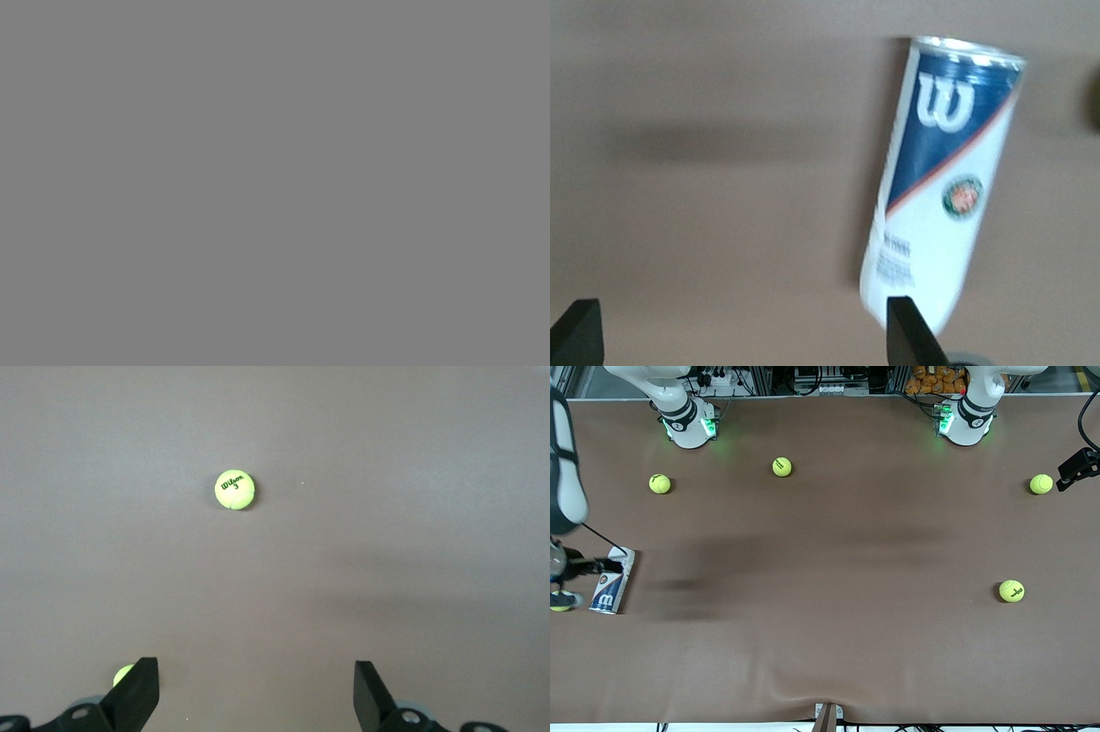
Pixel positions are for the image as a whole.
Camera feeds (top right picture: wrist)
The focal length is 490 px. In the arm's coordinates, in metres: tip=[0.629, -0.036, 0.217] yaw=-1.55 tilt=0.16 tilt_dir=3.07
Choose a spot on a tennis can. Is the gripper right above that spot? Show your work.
Tennis can: at (942, 183)
Spot straight below the gripper: (764, 131)
Offset right in the picture ≈ 0.117 m
Offset up in the picture ≈ -0.016 m
Picture right, in the arm's axes = (cos(yaw), sin(yaw)) = (cos(-1.55), sin(-1.55)) = (0.021, -1.000)
Picture up, in the arm's axes = (-sin(yaw), cos(yaw)) = (1.000, 0.021)
Move = offset right · picture right + offset up · picture up = 0.117 · (0.021, -1.000) + (-0.016) · (1.000, 0.021) = (-0.014, -0.117) m
Goal = tip + move = (0.629, -0.036) + (-0.014, -0.117) = (0.615, -0.153) m
Length of the move = √((-0.014)² + (-0.117)²) = 0.118 m
Lined up (within 0.02 m)? 0.118 ≥ 0.02, so no
